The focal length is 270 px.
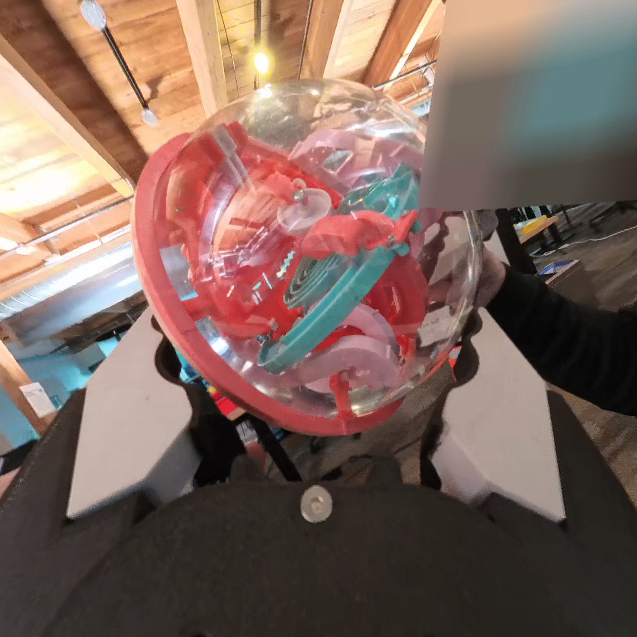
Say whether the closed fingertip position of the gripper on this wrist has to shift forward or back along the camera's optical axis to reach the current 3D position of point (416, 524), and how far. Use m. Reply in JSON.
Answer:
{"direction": "back", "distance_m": 0.105}

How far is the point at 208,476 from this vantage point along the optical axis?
0.118m

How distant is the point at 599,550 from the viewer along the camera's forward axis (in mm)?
47

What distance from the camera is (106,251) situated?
3209 millimetres

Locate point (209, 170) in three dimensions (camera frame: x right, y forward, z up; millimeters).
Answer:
(-39, 97, 54)

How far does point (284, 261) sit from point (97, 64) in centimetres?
322.5

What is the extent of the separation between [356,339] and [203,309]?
5.2 centimetres

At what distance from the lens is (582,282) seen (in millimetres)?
1974

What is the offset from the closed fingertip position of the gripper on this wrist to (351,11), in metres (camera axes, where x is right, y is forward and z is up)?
(0.351, 2.694, 3.250)

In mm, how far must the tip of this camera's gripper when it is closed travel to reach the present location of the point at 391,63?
4873

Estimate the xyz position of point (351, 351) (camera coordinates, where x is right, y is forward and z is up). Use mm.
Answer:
(11, 93, -11)

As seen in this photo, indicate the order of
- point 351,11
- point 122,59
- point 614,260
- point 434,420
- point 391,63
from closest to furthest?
point 434,420, point 122,59, point 614,260, point 351,11, point 391,63

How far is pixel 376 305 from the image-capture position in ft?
0.315

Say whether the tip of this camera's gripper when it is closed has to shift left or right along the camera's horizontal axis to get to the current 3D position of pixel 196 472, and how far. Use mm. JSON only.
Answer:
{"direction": "left", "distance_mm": 36}

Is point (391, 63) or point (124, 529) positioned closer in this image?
point (124, 529)

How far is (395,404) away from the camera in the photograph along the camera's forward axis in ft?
0.362

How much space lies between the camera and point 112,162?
105.50 inches

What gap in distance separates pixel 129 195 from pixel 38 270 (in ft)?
5.361

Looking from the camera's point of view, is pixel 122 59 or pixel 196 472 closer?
pixel 196 472

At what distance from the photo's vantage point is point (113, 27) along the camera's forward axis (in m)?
1.905

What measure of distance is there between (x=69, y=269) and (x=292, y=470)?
11.253 ft

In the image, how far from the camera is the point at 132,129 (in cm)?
273.5

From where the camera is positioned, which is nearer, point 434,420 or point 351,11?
point 434,420

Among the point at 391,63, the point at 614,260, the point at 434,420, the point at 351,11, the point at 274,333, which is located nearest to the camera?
the point at 434,420

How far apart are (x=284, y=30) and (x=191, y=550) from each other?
12.695ft

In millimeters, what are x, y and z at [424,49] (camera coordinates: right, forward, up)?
(1628, 4118, 4144)

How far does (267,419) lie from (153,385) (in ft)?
0.125
